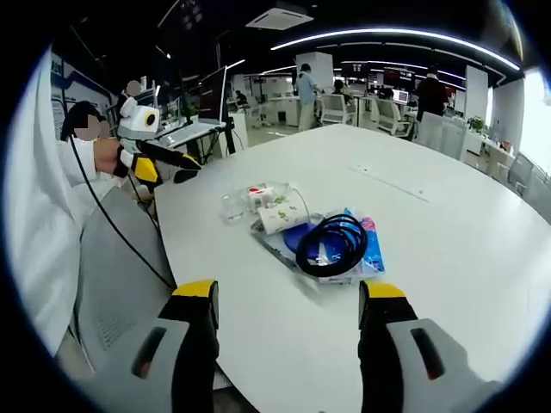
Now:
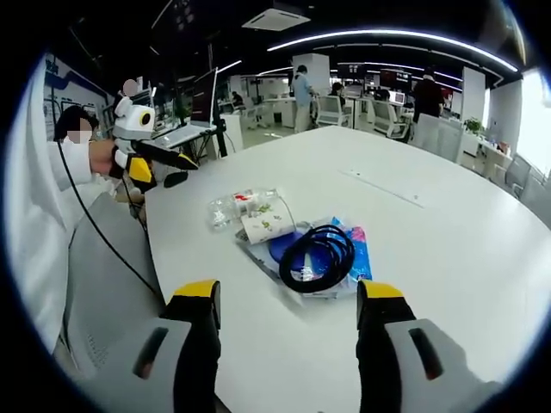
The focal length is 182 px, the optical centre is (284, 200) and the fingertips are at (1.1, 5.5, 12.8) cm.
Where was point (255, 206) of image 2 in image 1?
[269, 198]
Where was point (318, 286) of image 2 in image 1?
[333, 271]
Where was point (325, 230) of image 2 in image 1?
[338, 219]
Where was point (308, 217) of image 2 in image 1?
[320, 209]
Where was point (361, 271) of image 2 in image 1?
[373, 258]
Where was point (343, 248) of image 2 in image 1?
[357, 236]
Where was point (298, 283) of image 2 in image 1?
[315, 268]
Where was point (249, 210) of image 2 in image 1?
[263, 202]
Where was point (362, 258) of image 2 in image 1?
[373, 246]
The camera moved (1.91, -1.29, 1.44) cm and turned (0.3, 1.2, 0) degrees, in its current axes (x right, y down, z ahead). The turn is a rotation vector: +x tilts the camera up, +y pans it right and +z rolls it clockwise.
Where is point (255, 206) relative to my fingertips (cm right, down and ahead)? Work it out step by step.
Same point in image 1: (269, 198)
Lens distortion: small
Without the rotation = (269, 198) rotated by (-0.3, -1.2, 0) degrees = (265, 199)
Shift in x = 265 - 255 = 10 px
Pixels from centre = 265 - 284 = -19 px
Depth = (focal length × move right - pixels from centre × move ahead) / shift = (182 × 1.91 - (-19) × 1.44) / 10 = (347.62 - (-27.36)) / 10 = 374.98 / 10 = 37.5 cm
Right of the camera = (x - centre x) × depth / focal length = (255 - 284) × 37.5 / 182 = -6.0 cm
Down from the camera = (y - centre y) × depth / focal length = (206 - 200) × 37.5 / 182 = 1.2 cm
From the fingertips = (right, down, depth) - fingertips = (-6.0, 1.2, 37.5) - (1.1, 5.5, 12.8) = (-7.1, -4.3, 24.7) cm
Between the fingers? no
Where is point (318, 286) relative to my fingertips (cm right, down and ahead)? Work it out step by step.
Same point in image 1: (333, 271)
Lens distortion: too large to triangulate
Depth ≈ 20.2 cm
Right of the camera ≈ 4.1 cm
Down from the camera ≈ 10.5 cm
From the fingertips = (right, down, depth) - fingertips = (4.1, 10.5, 20.2) - (1.1, 5.5, 12.8) = (3.0, 5.0, 7.4) cm
Between the fingers? no
